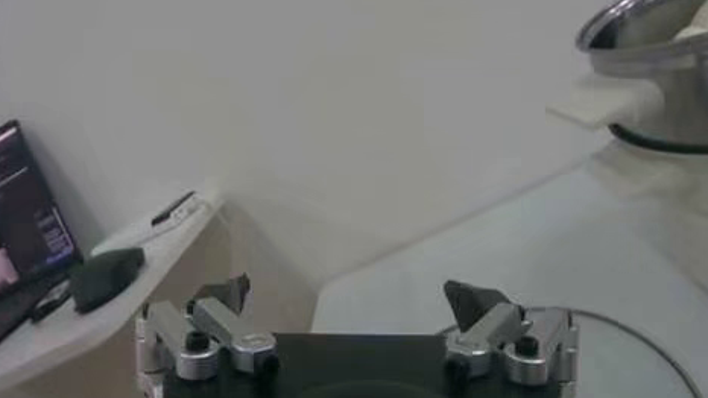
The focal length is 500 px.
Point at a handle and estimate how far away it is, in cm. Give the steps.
Location: (605, 101)
Edge pixels: (564, 98), (659, 109)
Size in pixels = √((659 - 564)² + (109 - 98)²) = 96 px
True size ≈ 6.6 cm
Depth = focal length · true size / size in pixels = 500 · 6.6 / 96 = 34.4 cm
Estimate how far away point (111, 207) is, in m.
0.790
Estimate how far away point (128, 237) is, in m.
0.715
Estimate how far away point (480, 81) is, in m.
0.669
